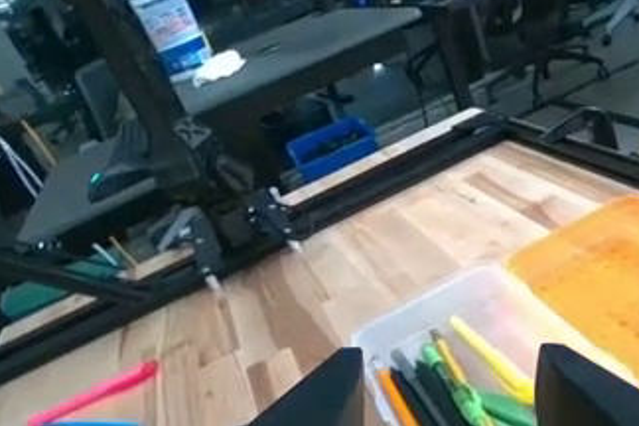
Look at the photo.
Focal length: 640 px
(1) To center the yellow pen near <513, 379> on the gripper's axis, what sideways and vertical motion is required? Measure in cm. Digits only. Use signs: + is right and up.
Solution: 7.1, -16.0
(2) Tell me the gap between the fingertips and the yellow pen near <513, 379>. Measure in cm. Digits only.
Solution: 31.4
